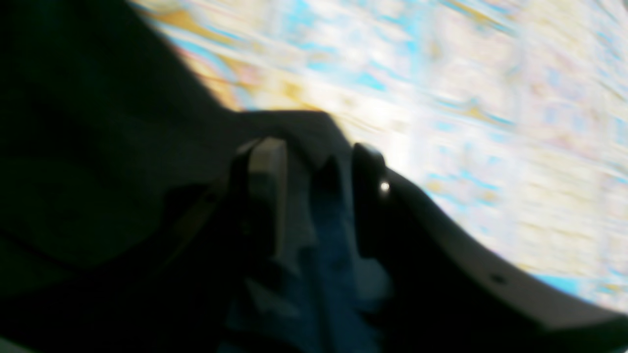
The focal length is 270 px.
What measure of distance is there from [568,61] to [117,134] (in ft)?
1.044

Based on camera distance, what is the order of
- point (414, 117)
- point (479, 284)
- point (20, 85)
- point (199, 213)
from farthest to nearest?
point (414, 117), point (20, 85), point (199, 213), point (479, 284)

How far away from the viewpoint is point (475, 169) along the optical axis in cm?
17.4

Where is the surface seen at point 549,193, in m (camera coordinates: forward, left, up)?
(0.195, -0.172, -0.012)

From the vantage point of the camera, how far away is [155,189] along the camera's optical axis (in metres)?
0.117

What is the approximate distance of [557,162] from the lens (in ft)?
0.659

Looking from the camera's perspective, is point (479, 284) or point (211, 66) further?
point (211, 66)

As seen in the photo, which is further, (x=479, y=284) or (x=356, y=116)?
(x=356, y=116)

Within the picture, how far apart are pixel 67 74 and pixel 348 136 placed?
12.7cm

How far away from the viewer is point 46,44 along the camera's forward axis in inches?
4.24

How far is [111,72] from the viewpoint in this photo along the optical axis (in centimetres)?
11.4

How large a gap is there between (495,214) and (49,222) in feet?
0.771

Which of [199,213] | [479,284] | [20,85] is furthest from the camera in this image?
[20,85]

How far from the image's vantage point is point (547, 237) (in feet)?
0.625

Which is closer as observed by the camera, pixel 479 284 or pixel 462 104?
pixel 479 284

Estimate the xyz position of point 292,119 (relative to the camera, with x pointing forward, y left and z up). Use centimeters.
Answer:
(13.5, 1.1, 2.9)

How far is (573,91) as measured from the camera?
214 mm

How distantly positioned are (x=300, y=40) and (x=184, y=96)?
0.215 ft

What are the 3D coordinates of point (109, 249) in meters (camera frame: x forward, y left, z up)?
(0.110, 0.084, -0.030)

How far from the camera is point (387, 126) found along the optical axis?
0.510 feet

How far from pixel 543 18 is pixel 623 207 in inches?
6.85

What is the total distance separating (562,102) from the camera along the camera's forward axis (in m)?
0.209

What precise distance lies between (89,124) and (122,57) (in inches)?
1.25
